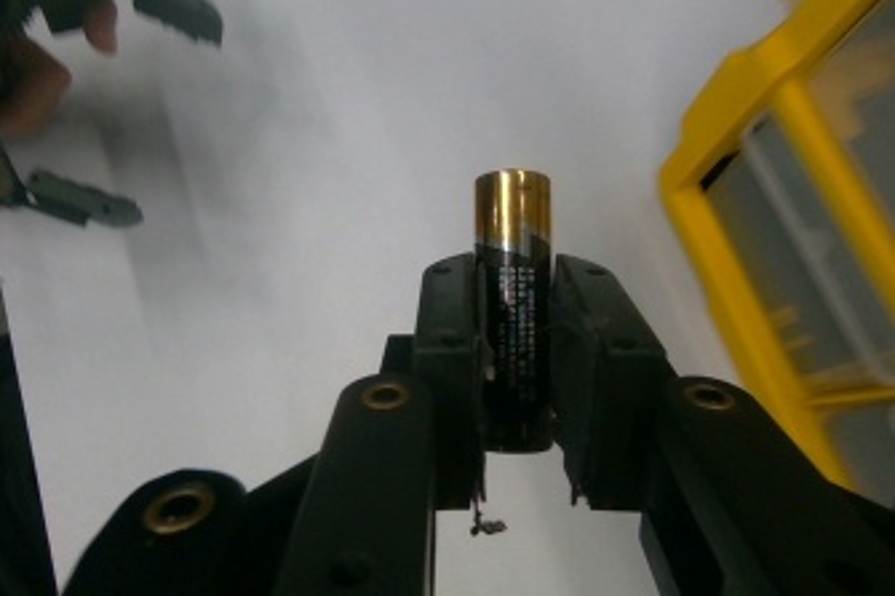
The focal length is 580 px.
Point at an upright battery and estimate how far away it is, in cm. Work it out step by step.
Pixel: (511, 316)
Opposite edges: (512, 169), (512, 450)
Apparent size = 450 - 169 = 281 px
Physical size: about 4.7 cm
Depth = focal length * physical size / apparent size = 580 * 4.7 / 281 = 9.7 cm
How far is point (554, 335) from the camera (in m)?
0.096
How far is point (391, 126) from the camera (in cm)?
34.5
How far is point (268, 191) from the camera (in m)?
0.332
